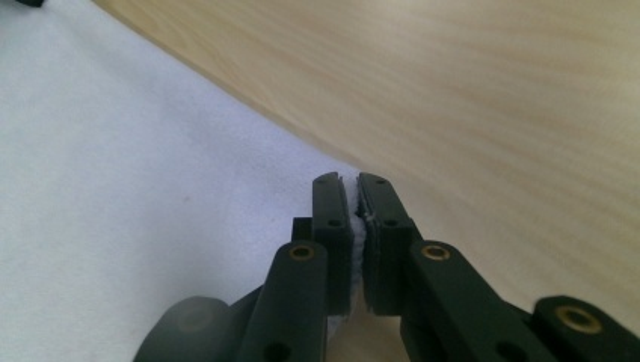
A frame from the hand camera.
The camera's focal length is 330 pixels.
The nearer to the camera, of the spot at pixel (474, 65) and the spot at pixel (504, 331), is the spot at pixel (504, 331).
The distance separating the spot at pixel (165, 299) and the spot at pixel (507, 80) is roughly 175 millimetres.
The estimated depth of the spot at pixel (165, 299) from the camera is 128 millimetres.
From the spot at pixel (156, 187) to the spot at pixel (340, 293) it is 124 millimetres.
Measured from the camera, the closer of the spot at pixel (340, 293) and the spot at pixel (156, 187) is the spot at pixel (340, 293).
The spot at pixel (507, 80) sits 149 millimetres from the camera.
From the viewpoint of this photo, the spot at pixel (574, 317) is 55 millimetres away.
